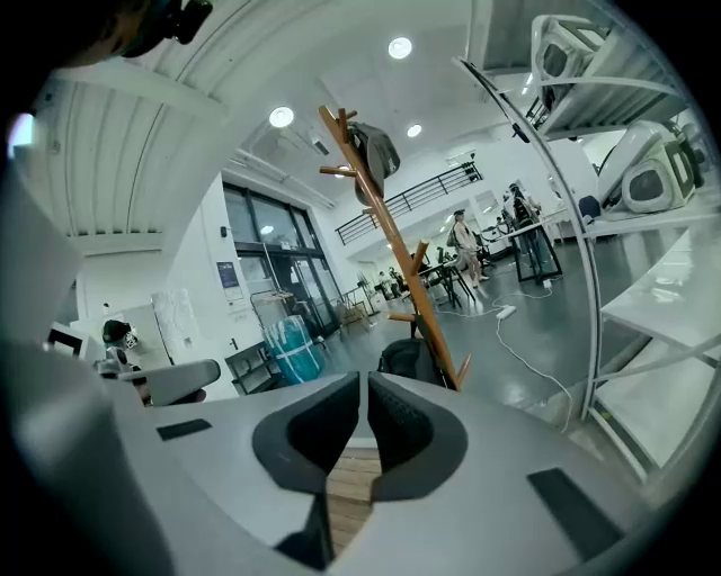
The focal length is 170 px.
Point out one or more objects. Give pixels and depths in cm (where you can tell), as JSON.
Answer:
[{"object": "coat rack pole", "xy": [395, 242], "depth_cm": 36.9}, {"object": "dark backpack", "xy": [409, 358]}]

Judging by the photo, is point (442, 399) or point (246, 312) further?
point (246, 312)

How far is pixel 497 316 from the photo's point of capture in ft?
4.999

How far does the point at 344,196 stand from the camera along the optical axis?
6110mm

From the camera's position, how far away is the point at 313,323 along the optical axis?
4076 mm

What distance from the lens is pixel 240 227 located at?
3.168m

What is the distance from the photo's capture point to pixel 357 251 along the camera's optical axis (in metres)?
6.257

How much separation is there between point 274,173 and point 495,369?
5676 millimetres

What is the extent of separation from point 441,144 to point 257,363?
8.185 m

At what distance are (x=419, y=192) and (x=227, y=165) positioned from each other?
570.1 cm

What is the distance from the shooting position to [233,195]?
125.37 inches

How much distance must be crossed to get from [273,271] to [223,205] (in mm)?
1735

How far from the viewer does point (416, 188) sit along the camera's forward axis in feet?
17.576

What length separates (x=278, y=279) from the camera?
3625 millimetres

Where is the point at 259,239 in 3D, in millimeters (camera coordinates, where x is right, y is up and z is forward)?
(-2424, 1148, 3510)

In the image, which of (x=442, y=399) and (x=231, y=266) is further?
(x=231, y=266)

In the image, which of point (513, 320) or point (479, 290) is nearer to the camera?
point (513, 320)

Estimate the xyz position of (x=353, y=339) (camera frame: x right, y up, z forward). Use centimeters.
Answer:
(-22.3, -107.9, 348.9)
